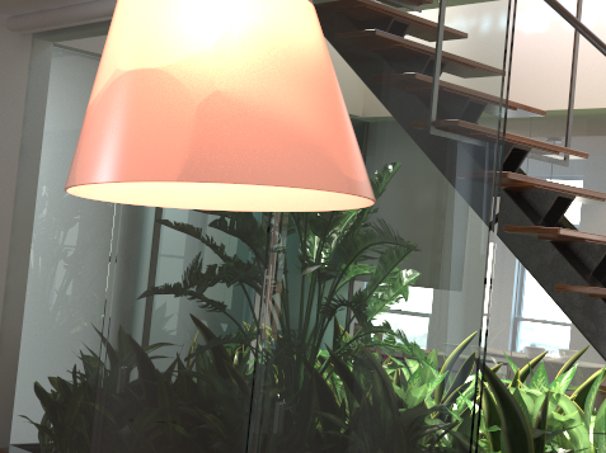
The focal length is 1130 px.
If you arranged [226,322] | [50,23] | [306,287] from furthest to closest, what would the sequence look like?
[50,23], [226,322], [306,287]

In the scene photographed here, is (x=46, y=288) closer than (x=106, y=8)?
No

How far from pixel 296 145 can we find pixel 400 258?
231 cm

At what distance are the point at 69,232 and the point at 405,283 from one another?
1920 millimetres

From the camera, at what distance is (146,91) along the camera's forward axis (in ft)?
3.79

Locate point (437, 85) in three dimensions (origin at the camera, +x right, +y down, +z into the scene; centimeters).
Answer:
(40, -42, 339)

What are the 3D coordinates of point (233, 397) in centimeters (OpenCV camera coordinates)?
(-24, 59, 391)

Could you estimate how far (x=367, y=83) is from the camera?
11.8ft

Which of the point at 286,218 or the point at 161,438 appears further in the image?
the point at 161,438

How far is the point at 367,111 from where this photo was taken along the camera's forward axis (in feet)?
11.8

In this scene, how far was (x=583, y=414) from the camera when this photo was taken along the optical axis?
16.1ft

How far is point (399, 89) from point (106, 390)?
1.79 meters

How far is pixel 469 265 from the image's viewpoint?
128 inches

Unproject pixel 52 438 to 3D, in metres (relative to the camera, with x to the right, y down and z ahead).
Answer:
(-1.06, 0.89, 4.74)

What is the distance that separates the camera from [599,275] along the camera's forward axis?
3.71 meters

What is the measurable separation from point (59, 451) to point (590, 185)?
2.96 metres

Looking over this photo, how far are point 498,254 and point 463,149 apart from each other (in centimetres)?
296

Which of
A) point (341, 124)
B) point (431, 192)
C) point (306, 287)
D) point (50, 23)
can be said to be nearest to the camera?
point (341, 124)

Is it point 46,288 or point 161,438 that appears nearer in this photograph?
point 161,438

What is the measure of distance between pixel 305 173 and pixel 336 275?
249 cm

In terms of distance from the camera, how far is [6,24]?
5088 mm

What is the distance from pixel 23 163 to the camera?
16.8 ft

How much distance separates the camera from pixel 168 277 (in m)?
4.23
